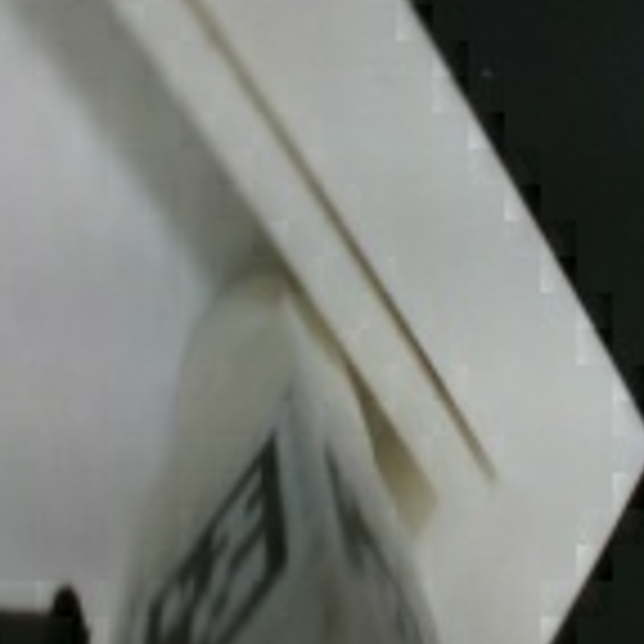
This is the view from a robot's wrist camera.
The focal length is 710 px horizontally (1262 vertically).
From this vantage point, how far off is the slab located at (47, 285)?
[A] 185 millimetres [B] 131 millimetres
Answer:
[B] 131 millimetres
What's the 3D distance the spot at pixel (389, 164) to the slab located at (47, 285)?
[A] 119 millimetres [B] 65 millimetres [C] 19 millimetres [D] 36 millimetres
Answer:
[B] 65 millimetres
Which one is closer up, the spot at pixel (42, 376) or the spot at pixel (470, 227)?
[A] the spot at pixel (42, 376) [B] the spot at pixel (470, 227)
Answer:
[B] the spot at pixel (470, 227)
Give me the difference in range between the spot at pixel (538, 204) and the spot at pixel (475, 209), the first being farther.
[A] 30 millimetres [B] 52 millimetres
Answer:
[A] 30 millimetres
Give me the direct distance from the spot at pixel (312, 299) to the spot at pixel (42, 376).
[A] 80 millimetres [B] 37 millimetres [C] 117 millimetres [D] 55 millimetres
Answer:
[D] 55 millimetres
depth of the spot at pixel (389, 164)
[A] 109 millimetres [B] 57 millimetres
Answer:
[A] 109 millimetres
